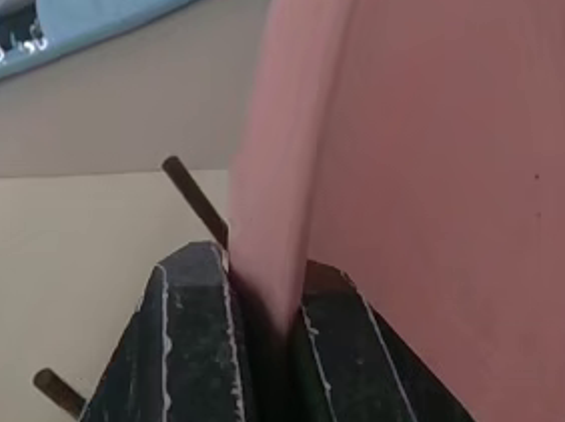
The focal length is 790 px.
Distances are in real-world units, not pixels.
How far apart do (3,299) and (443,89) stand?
35.0 centimetres

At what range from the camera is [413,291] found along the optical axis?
13.6cm

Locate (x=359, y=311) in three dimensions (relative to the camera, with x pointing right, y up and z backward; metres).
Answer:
(0.007, -0.009, -0.077)

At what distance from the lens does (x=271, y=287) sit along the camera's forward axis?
0.077m

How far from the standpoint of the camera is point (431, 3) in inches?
5.38

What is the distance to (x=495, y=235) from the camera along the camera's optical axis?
15.9 cm

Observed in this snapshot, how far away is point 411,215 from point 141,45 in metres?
0.454

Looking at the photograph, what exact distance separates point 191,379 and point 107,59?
0.524 meters

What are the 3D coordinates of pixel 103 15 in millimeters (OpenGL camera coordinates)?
(-128, 140, -548)

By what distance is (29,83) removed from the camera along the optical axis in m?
0.592

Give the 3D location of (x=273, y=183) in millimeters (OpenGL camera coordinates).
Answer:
(-1, 3, -77)

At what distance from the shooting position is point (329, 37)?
0.248 feet

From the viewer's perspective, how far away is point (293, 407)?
72 mm

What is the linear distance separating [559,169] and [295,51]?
114 mm

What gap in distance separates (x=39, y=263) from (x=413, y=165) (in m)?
0.344

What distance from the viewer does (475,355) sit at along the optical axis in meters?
0.154

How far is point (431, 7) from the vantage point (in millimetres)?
137

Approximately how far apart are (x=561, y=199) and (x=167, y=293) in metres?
0.126
